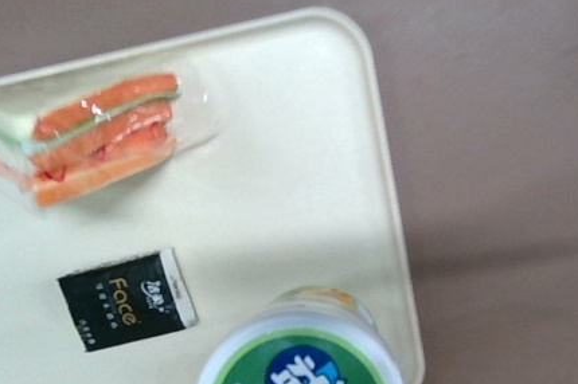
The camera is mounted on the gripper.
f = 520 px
What's your best estimate of how long the small black packet is, in m?
Answer: 0.07 m
How wide does the small black packet measure, in m?
Answer: 0.05 m
Please report the distance between the lens and the small black packet. Use m.
Answer: 0.33 m
